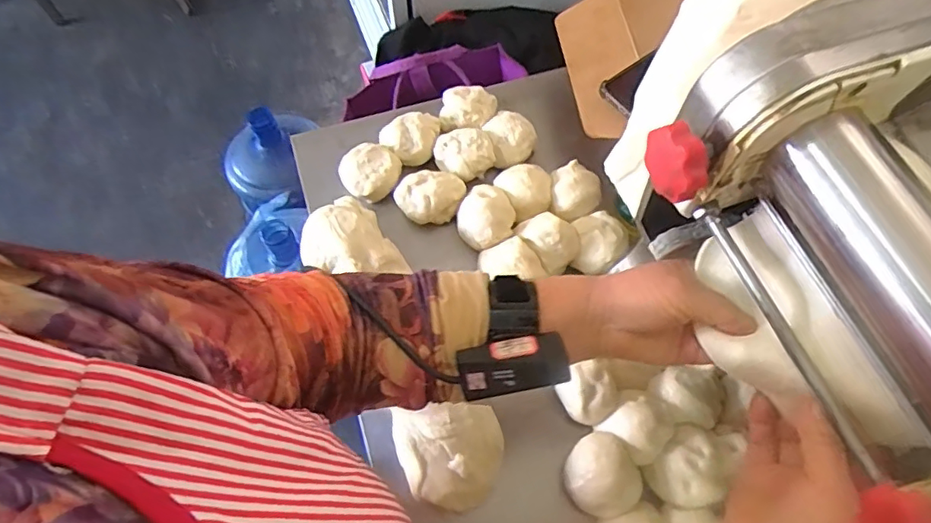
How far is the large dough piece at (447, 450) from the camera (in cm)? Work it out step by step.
Endpoints: (396, 454), (504, 454)
True size: about 9.9 cm
Size in the image = 504 - 396 = 108 px
Focal length: about 560 px
Depth = focal length * true size / size in the image = 560 * 9.9 / 108 = 51.3 cm
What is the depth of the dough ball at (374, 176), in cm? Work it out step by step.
Endpoints: (349, 193), (392, 150)
True size: about 7.1 cm
Size in the image = sqrt((392 - 349)^2 + (193 - 150)^2) = 61 px
Depth = focal length * true size / size in the image = 560 * 7.1 / 61 = 65.2 cm
